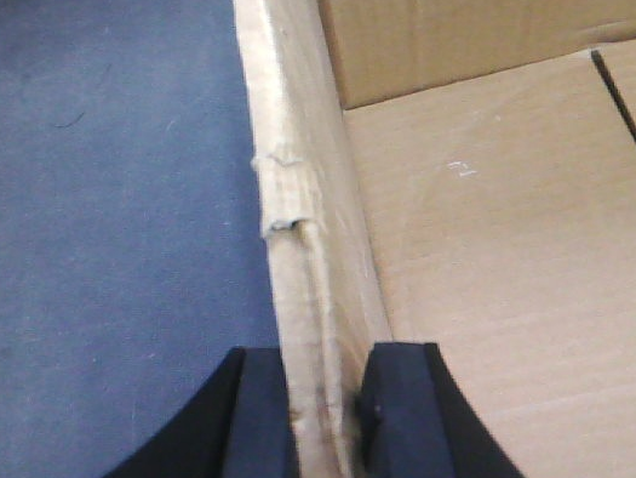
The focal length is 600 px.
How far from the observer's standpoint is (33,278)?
1.767 ft

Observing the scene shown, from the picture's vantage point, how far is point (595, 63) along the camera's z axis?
330 mm

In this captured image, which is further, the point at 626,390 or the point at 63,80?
the point at 63,80

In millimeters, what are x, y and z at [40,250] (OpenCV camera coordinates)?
(-254, 10, 555)

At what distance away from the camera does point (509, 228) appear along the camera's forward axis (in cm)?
30.0

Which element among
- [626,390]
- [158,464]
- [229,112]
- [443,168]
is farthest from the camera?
[229,112]

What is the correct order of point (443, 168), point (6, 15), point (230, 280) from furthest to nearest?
point (6, 15) → point (230, 280) → point (443, 168)

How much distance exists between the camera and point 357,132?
34.1 centimetres

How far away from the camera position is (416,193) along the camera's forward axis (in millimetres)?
316

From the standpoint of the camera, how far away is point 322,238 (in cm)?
10.3

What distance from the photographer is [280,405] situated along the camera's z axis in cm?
8.8

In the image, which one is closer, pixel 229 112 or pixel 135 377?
pixel 135 377

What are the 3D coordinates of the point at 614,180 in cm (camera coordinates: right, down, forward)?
(14.9, -3.0, 30.2)

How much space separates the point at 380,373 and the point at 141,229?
1.568 feet

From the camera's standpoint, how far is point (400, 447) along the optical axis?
0.080 meters

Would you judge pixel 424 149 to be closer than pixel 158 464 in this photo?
No

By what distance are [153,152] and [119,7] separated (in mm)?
258

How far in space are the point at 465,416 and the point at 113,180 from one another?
1.799ft

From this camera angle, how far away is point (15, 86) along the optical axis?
27.32 inches

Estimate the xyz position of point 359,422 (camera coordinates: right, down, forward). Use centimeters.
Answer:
(0.6, 2.8, 9.5)

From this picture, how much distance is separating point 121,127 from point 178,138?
0.077m

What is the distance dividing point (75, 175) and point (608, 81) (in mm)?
484

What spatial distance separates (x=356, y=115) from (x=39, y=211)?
377mm
